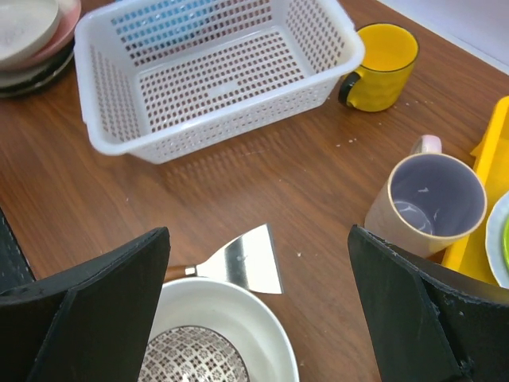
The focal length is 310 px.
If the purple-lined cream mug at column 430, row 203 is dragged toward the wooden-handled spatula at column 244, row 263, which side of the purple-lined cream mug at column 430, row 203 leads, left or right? left
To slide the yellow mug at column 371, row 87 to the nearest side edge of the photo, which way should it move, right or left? right
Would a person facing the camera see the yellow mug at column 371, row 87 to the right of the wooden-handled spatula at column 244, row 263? no
